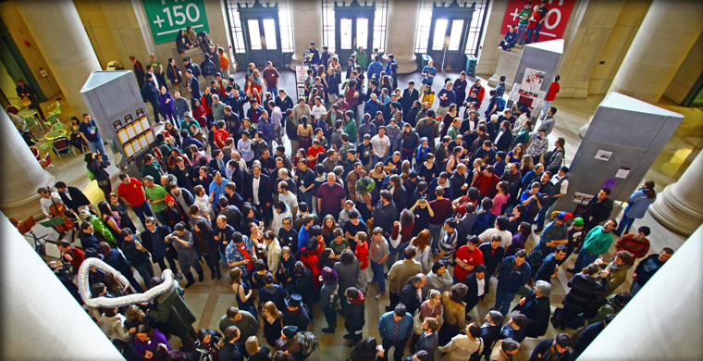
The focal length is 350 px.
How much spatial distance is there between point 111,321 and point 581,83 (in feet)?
56.4

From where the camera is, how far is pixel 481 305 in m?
6.11

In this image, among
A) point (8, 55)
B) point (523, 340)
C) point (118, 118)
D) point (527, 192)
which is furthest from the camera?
point (8, 55)

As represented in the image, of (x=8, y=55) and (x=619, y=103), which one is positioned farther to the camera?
(x=8, y=55)

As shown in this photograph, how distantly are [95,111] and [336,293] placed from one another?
22.4 feet

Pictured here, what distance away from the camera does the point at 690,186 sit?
738 cm

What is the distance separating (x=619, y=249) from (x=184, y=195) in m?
7.62

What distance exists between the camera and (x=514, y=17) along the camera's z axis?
15.1 meters

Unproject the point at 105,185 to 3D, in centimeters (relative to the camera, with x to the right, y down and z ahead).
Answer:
(-532, 11, 759)

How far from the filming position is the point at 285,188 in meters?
6.24

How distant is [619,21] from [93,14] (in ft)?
65.8

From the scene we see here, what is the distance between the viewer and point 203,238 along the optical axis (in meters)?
5.80

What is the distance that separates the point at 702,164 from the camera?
7234 mm

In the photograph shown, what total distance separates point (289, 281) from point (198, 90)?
28.7 feet

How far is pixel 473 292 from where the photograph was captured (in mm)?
5105

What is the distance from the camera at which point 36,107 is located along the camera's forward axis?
12867 millimetres

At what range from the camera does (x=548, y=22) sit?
46.4 feet

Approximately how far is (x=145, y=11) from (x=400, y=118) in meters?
11.7

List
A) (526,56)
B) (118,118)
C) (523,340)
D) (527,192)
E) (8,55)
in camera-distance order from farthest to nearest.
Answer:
(8,55) → (526,56) → (118,118) → (527,192) → (523,340)

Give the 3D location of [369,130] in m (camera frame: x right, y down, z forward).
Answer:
(0.45, -1.23, 8.68)

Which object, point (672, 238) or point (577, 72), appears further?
point (577, 72)

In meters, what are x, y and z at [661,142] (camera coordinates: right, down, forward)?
(6.08, -0.75, 6.86)

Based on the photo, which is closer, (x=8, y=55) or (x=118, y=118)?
(x=118, y=118)
